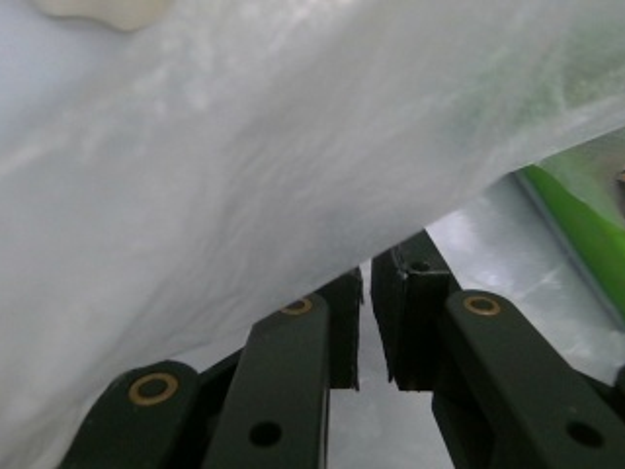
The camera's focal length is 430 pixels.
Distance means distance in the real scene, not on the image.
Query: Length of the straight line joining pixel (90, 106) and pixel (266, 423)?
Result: Straight line: 11.3 cm.
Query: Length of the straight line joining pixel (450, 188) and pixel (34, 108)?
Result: Straight line: 11.8 cm.
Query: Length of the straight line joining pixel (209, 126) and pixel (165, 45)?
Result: Straight line: 3.2 cm.
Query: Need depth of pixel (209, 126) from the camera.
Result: 12.8 cm from the camera.
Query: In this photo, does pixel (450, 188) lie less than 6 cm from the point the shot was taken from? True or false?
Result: false
